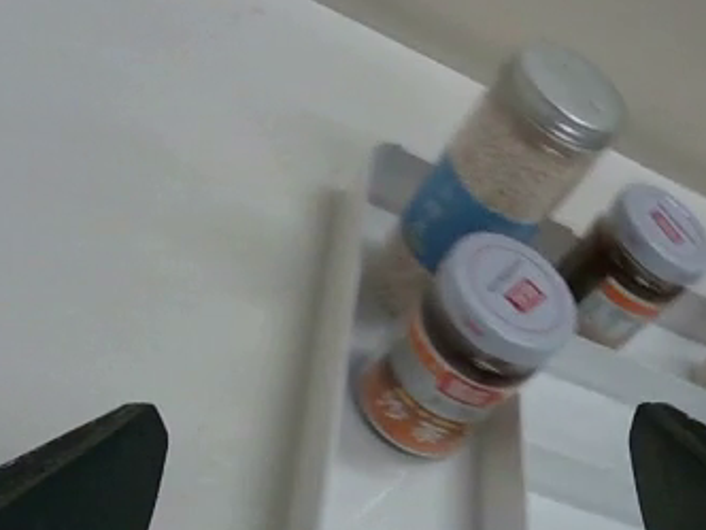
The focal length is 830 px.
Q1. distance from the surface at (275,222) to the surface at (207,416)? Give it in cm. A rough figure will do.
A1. 13 cm

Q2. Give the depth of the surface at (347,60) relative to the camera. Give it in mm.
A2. 582 mm

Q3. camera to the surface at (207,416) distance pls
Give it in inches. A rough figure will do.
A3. 14 in

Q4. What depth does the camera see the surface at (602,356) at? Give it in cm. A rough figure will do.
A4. 45 cm

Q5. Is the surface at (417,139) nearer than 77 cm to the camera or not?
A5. yes

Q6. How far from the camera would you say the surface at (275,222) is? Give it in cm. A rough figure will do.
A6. 45 cm

